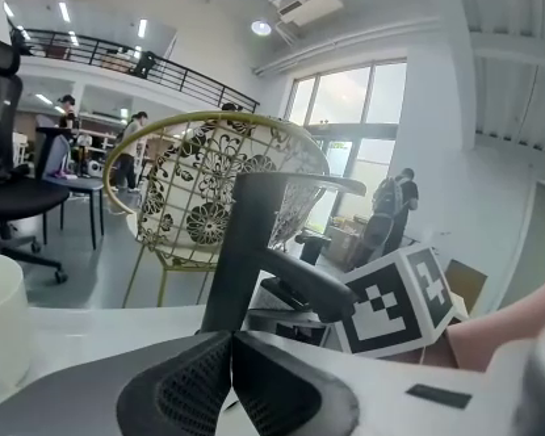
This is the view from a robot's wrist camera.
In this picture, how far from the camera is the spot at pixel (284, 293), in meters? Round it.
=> 0.22 m
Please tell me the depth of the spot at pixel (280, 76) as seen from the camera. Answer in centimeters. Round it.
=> 544 cm
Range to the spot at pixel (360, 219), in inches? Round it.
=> 136 in
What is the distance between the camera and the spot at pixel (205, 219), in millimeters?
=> 329 mm
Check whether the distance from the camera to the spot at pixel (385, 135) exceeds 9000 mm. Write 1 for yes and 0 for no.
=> 0
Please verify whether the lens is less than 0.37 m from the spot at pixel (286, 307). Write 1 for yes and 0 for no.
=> 1
